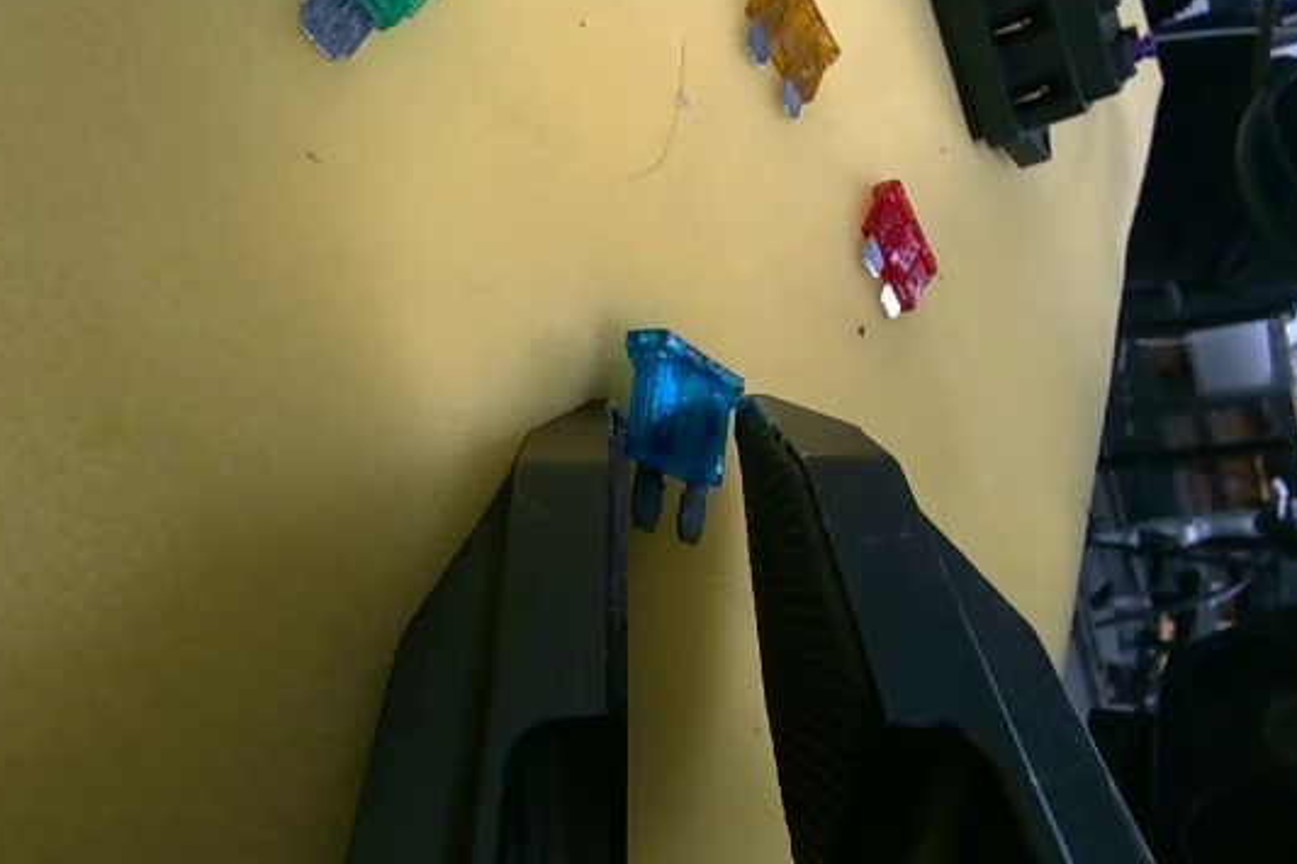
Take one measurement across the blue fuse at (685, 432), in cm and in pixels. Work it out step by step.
Actual span ~ 2.1 cm
Edge pixels: (685, 341), (685, 541)
Apparent span = 541 - 341 = 200 px
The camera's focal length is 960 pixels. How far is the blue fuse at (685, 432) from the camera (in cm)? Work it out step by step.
Depth = focal length * actual span / apparent span = 960 * 2.1 / 200 = 10.1 cm
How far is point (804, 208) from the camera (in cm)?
14.8
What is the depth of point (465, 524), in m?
0.08
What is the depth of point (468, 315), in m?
0.09
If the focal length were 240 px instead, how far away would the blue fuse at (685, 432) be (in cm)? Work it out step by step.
Depth = focal length * actual span / apparent span = 240 * 2.1 / 200 = 2.5 cm
